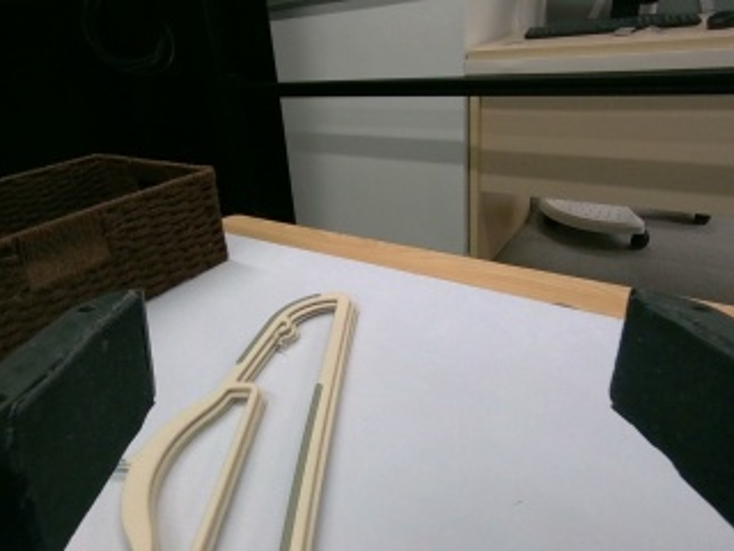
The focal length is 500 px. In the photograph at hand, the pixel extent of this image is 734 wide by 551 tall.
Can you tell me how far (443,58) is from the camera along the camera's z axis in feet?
4.654

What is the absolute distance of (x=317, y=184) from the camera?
6.203 feet

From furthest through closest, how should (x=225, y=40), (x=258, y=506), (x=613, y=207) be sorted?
(x=613, y=207) > (x=225, y=40) > (x=258, y=506)

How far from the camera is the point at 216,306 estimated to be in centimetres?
51.9

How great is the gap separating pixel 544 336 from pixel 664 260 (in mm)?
1577

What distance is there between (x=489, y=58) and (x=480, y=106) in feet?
0.498

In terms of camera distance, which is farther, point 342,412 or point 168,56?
point 168,56

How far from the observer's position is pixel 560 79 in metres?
1.048

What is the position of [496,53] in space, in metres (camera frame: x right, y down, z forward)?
(0.350, -0.602, 1.373)

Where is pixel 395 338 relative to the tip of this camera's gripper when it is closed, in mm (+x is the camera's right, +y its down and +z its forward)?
(23, 49, 331)

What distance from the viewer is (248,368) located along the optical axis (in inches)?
16.30

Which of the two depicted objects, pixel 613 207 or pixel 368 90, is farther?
pixel 613 207

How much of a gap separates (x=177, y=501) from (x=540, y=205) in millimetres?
1975

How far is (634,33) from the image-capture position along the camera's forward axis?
1.341 meters

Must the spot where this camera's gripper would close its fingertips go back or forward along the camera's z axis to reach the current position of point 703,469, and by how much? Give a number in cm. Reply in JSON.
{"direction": "back", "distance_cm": 3.2}

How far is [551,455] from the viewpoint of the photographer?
12.57 inches

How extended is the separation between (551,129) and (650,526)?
1.322m

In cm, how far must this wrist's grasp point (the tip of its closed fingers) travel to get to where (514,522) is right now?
22.8

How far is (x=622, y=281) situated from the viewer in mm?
1656

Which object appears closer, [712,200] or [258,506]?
[258,506]

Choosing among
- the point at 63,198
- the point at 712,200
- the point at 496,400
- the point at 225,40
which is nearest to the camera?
the point at 496,400

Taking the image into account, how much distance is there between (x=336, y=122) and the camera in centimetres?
173.8

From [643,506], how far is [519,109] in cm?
133.9

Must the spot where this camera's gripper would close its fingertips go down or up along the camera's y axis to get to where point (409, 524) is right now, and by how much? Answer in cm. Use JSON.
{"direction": "down", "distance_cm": 13.5}

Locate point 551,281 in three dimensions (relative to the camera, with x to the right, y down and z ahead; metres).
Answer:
(0.196, 0.006, 0.546)

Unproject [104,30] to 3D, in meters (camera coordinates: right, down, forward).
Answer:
(-0.659, -0.614, 1.203)

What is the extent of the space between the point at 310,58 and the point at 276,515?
1.580 metres
